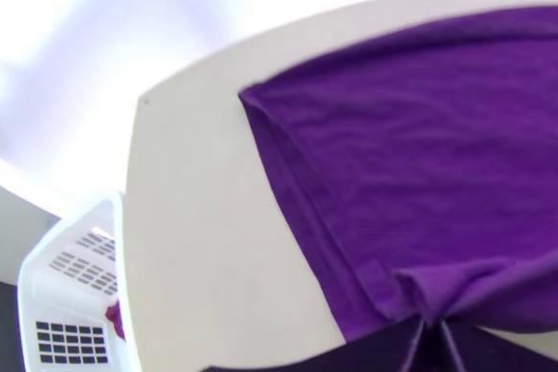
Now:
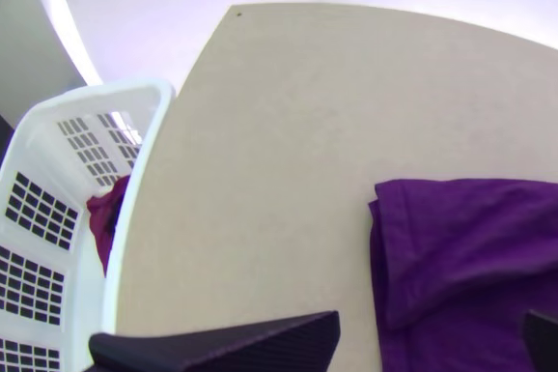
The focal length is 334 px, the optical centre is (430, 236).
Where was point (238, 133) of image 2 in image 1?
[179, 209]
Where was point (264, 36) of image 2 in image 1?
[171, 112]
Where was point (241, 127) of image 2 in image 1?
[180, 202]
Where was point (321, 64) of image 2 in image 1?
[224, 113]
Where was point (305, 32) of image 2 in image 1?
[203, 91]
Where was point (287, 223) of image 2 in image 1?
[241, 269]
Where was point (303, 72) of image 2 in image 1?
[212, 129]
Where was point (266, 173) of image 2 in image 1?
[211, 233]
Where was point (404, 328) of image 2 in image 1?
[369, 323]
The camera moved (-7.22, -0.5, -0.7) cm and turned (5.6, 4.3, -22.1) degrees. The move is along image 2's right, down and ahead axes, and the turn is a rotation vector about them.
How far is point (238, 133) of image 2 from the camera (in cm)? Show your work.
In image 1: (179, 209)
Lens distortion: too large to triangulate
Depth ≈ 26.4 cm
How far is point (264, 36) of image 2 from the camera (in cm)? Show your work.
In image 1: (171, 112)
Lens distortion: too large to triangulate
Depth ≈ 30.5 cm
